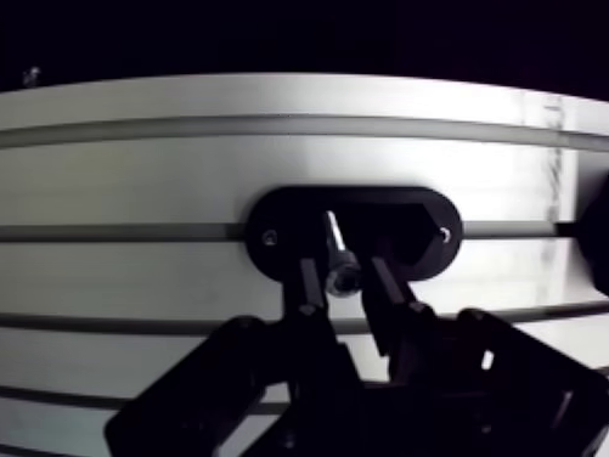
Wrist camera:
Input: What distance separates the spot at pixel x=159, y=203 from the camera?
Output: approximately 21.1 cm
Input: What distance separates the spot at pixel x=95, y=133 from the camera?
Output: approximately 20.5 cm
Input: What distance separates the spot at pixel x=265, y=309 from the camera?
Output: approximately 22.8 cm
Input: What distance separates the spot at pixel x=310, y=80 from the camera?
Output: approximately 20.5 cm
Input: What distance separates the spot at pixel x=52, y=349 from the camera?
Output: approximately 22.4 cm
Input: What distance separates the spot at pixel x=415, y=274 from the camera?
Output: approximately 21.8 cm
